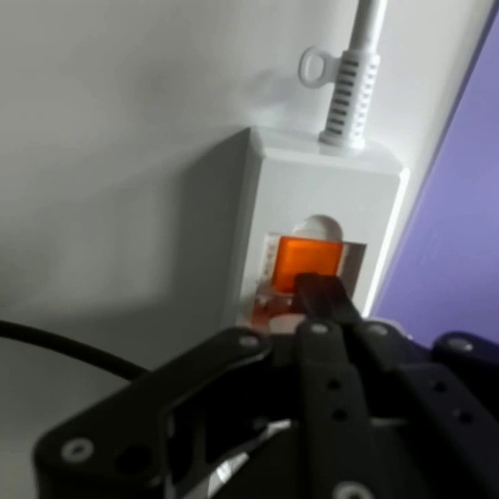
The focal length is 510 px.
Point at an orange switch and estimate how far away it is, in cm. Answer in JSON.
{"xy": [307, 255], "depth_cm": 16.9}
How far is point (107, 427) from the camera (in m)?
0.091
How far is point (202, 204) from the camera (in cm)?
20.1
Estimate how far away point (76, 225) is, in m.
0.205
